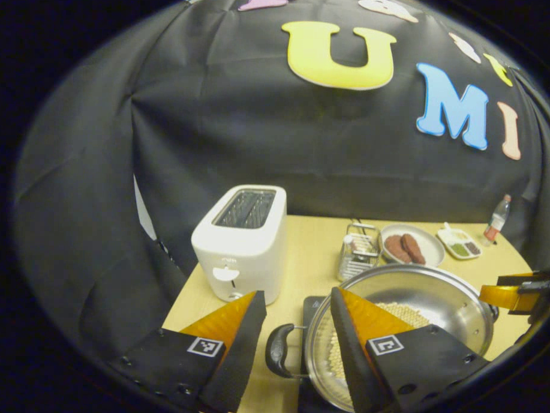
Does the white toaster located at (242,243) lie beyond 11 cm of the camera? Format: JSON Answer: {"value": true}
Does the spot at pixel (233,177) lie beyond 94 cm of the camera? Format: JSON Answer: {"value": false}
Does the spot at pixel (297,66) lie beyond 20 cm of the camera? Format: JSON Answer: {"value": true}
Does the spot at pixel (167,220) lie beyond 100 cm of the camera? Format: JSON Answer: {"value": false}
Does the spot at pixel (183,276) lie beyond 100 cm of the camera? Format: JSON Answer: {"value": false}
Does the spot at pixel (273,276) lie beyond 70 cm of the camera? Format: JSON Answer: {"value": false}
